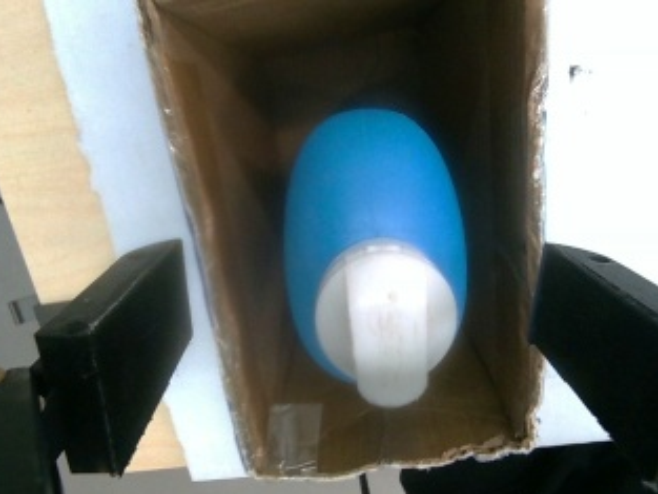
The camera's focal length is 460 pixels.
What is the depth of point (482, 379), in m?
0.18
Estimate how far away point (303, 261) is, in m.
0.13
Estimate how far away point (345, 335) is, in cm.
10.6
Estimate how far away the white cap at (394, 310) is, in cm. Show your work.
Real size ~ 3.2 cm
Opposite edges: (339, 367), (435, 270)
Size in pixels = sqrt((435 - 339)**2 + (367 - 270)**2) = 136 px
Depth = focal length * real size / size in pixels = 460 * 3.2 / 136 = 10.8 cm
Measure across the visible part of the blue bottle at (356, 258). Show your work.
Real size ~ 5.2 cm
Opposite edges: (284, 258), (465, 258)
Size in pixels = 465 - 284 = 181 px
